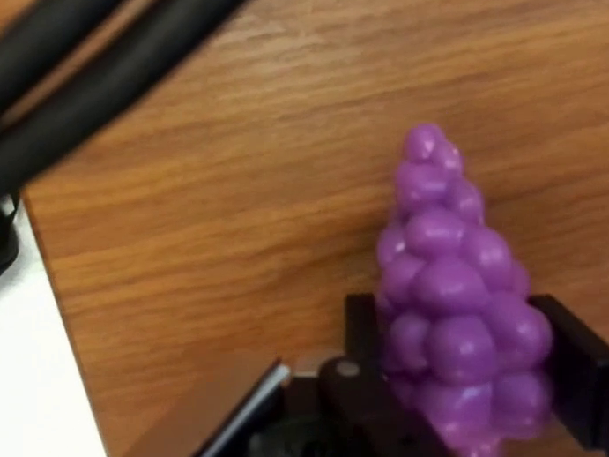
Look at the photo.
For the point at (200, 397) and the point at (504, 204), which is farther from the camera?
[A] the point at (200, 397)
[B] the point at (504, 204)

B

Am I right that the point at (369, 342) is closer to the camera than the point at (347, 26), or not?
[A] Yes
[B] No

A

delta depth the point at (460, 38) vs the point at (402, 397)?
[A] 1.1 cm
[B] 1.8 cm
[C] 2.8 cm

C

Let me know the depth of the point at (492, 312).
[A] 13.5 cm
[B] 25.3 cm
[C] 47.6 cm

A

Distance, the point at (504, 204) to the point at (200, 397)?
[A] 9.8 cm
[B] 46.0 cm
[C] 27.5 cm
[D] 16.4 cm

A

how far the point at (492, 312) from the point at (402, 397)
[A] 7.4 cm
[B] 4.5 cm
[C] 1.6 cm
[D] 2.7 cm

D

